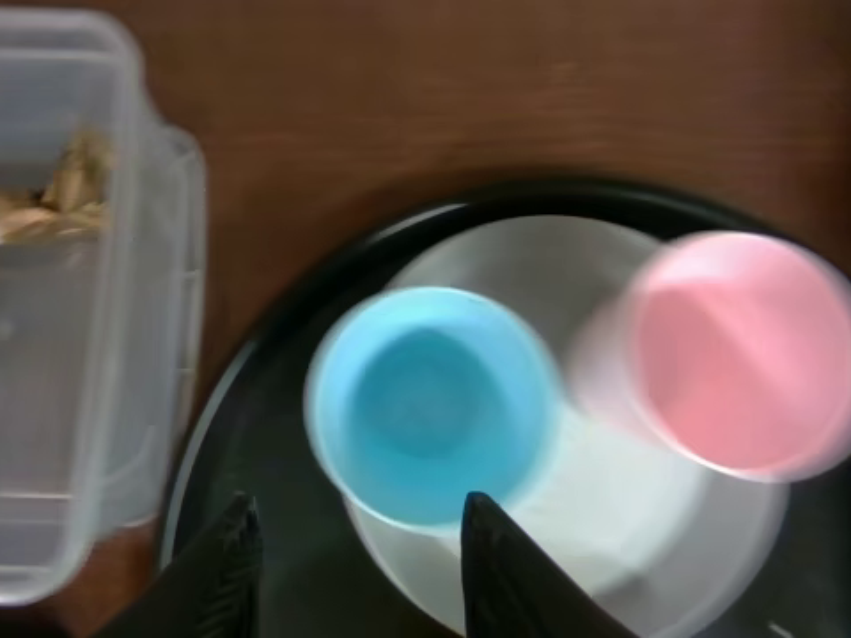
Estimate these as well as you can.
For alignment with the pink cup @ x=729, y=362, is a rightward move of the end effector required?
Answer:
yes
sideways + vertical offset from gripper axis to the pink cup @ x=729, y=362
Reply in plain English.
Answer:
It's 0.128 m right and 0.030 m down.
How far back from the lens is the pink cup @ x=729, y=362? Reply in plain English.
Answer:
0.201 m from the camera.
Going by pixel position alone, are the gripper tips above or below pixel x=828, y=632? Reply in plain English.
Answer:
In the camera image, the gripper tips are above pixel x=828, y=632.
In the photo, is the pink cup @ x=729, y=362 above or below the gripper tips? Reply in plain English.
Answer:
In the photo, the pink cup @ x=729, y=362 is above the gripper tips.
